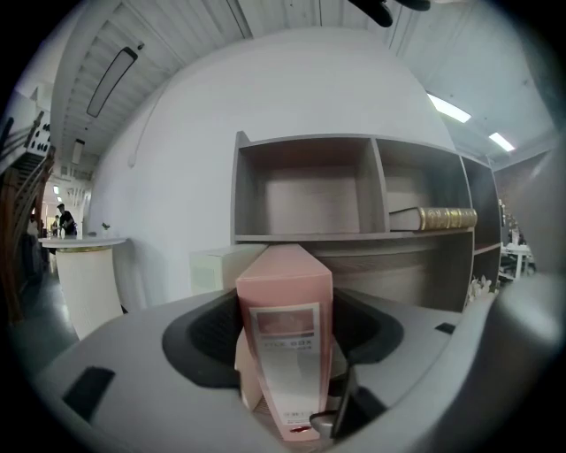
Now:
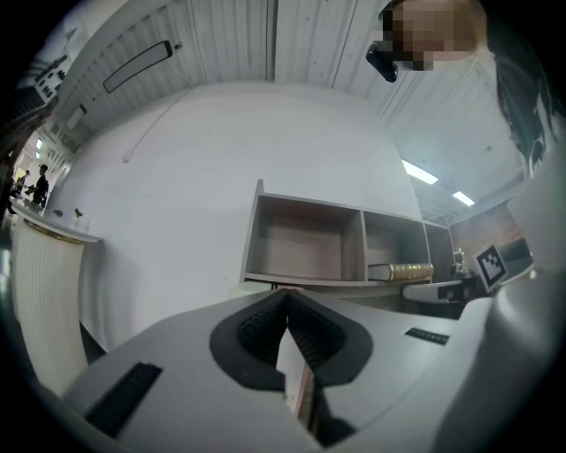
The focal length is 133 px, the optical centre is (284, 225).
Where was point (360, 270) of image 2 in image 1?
[379, 218]
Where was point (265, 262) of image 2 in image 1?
[265, 221]
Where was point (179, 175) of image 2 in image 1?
[175, 158]
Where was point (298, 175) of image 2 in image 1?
[292, 118]
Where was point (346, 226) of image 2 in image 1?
[359, 166]
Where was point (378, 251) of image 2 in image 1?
[405, 195]
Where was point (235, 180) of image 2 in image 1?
[225, 144]
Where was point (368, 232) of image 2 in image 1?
[389, 170]
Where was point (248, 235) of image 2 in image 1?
[232, 194]
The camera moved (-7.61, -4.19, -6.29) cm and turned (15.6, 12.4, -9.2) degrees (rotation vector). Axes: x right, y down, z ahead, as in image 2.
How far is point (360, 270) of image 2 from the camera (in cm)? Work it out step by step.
In image 1: (379, 218)
Lens distortion: too large to triangulate
Depth by eye ~ 32.8 cm
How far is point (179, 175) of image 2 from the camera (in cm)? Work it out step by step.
In image 1: (175, 158)
Lens distortion: too large to triangulate
Depth by eye ~ 51.8 cm
